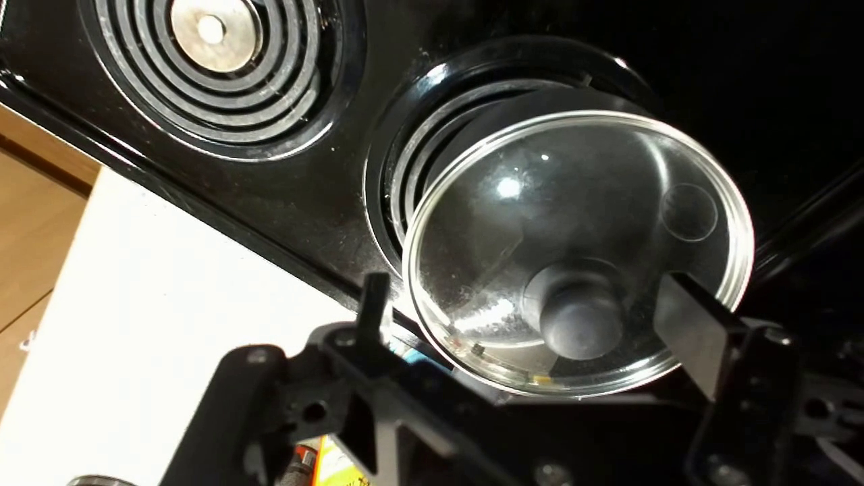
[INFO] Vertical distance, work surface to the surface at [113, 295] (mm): 0
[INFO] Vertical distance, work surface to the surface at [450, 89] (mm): 51
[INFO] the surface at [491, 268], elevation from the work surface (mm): 137
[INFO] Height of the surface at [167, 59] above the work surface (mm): 53
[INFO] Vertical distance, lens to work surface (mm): 387
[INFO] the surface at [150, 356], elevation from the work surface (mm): 0
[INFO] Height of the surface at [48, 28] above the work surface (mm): 49
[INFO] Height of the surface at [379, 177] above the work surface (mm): 49
